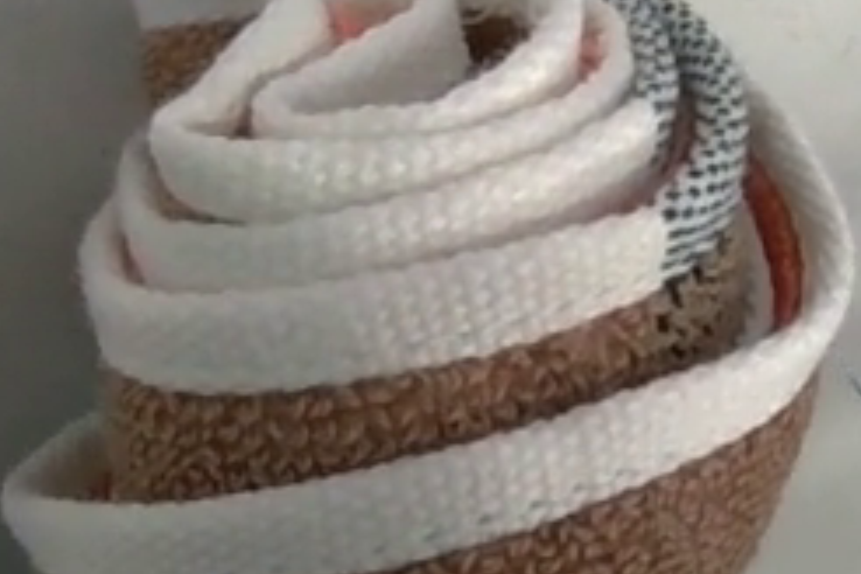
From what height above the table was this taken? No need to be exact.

106 mm.

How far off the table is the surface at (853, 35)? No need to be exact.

0 mm.

